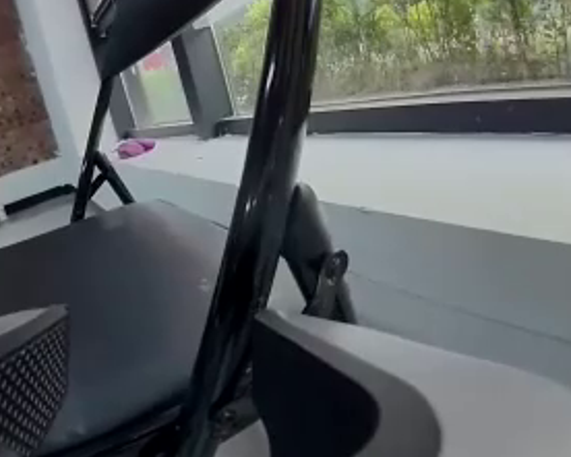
Going straight from the surface at (162,230) to the surface at (220,209) covers 19.9 cm.
The surface at (162,230) has a depth from the camera of 36.6 cm.
The surface at (203,54) and the surface at (439,108) sit about 67.5 cm from each other.
Looking through the camera, the surface at (129,89) is about 144.9 cm away.
The surface at (220,209) sits 55.9 cm from the camera.
Comparing the surface at (228,162) and the surface at (439,108), the smaller distance from the camera belongs to the surface at (439,108).
